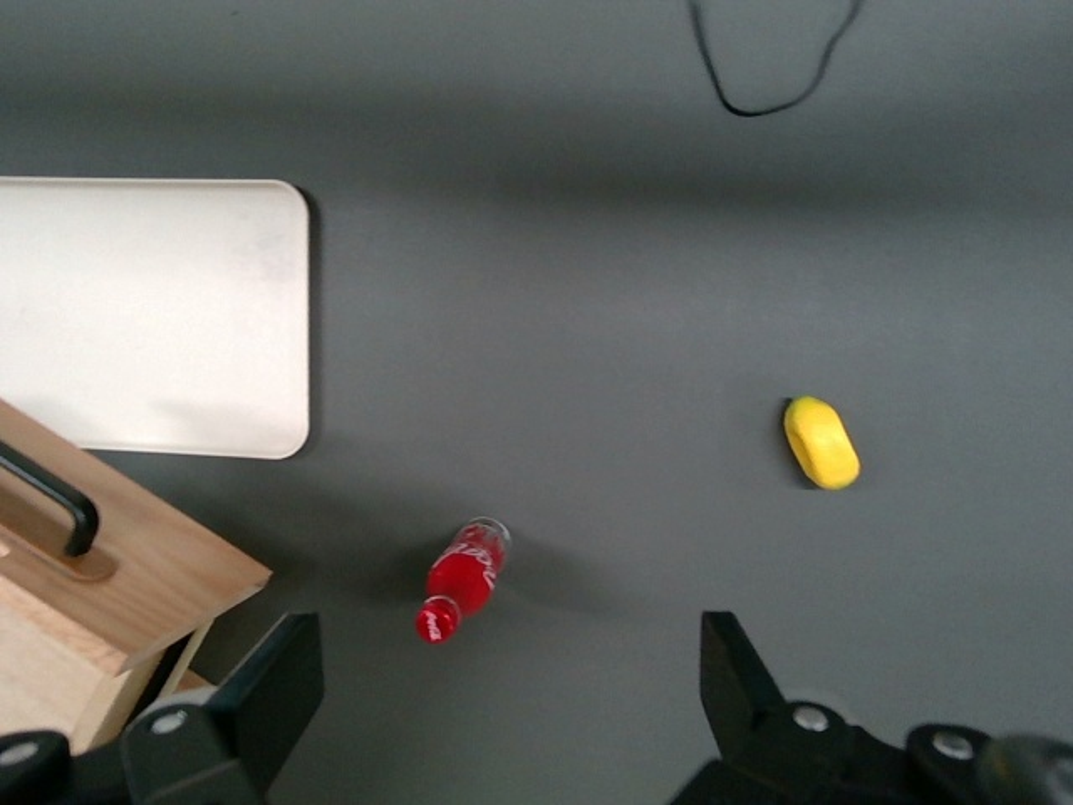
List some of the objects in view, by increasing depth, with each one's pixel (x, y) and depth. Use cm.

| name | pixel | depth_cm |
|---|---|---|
| wooden box | [94, 636] | 32.8 |
| red soda bottle | [461, 581] | 50.4 |
| yellow computer mouse | [819, 440] | 55.3 |
| white tray | [136, 314] | 64.6 |

